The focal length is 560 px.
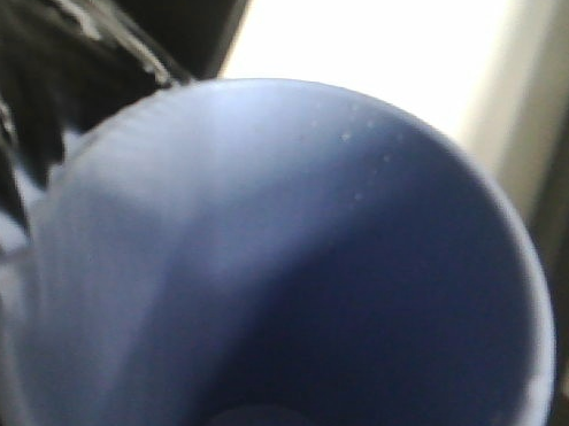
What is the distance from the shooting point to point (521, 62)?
372 mm

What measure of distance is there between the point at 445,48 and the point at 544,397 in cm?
32.7

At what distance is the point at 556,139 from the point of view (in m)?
0.357

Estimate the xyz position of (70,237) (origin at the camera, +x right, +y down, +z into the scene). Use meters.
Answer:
(-0.039, 0.004, 0.103)

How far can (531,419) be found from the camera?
0.084 m

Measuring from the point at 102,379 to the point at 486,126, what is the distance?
0.313 meters

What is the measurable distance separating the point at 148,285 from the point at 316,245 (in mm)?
42

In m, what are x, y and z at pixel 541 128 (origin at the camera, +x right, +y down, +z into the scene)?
(0.161, -0.054, 0.363)

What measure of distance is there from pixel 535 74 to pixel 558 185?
86mm

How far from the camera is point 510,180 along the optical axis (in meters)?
0.357

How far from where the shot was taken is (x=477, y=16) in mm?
379

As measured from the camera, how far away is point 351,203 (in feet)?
0.436

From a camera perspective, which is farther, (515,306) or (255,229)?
(255,229)

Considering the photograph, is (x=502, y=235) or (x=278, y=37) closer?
(x=502, y=235)

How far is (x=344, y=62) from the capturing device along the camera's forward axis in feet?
1.227

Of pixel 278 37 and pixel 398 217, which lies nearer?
pixel 398 217

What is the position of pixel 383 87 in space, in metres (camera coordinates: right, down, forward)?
(0.064, -0.082, 0.370)

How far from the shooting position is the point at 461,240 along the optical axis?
0.116 metres

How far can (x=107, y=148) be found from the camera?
110 mm

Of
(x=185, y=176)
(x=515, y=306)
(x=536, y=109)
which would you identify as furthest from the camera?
(x=536, y=109)

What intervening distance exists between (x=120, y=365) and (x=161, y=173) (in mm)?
41

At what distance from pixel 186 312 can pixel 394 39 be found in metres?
0.291

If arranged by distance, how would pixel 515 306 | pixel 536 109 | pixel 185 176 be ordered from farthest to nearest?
pixel 536 109
pixel 185 176
pixel 515 306
